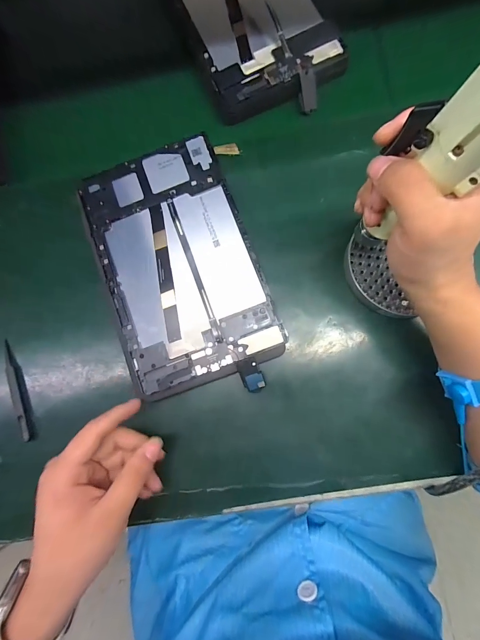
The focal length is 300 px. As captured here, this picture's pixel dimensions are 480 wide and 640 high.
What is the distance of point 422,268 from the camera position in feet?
0.654

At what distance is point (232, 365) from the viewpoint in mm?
288

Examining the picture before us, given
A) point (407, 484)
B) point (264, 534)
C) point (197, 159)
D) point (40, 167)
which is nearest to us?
point (407, 484)

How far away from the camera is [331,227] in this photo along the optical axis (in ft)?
1.062

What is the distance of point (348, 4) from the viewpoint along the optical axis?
2.073ft

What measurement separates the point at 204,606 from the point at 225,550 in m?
0.052

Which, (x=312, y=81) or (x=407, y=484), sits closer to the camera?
(x=407, y=484)

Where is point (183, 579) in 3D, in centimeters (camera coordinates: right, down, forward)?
(-6.4, 29.3, 33.9)

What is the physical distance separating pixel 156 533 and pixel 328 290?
14.55 inches

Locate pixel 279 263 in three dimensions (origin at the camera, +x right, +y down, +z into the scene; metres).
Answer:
(0.042, -0.060, 0.321)

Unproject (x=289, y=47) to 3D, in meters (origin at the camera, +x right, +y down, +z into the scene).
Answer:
(0.054, -0.296, 0.327)

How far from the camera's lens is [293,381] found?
310mm

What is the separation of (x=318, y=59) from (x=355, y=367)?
1.098ft

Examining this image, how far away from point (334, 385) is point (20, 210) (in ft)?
1.470

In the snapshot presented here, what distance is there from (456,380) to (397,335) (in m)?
0.071

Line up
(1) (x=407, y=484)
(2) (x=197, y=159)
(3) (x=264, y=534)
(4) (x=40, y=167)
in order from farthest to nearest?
(4) (x=40, y=167)
(3) (x=264, y=534)
(2) (x=197, y=159)
(1) (x=407, y=484)

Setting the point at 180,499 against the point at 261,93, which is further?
the point at 261,93

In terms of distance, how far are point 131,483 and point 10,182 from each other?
1.315 ft

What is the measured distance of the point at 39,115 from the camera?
1.437 feet

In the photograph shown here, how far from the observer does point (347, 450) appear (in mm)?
297

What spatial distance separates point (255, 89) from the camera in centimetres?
32.9

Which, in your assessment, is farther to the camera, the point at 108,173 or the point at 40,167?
the point at 40,167

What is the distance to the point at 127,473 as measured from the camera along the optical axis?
0.244 metres
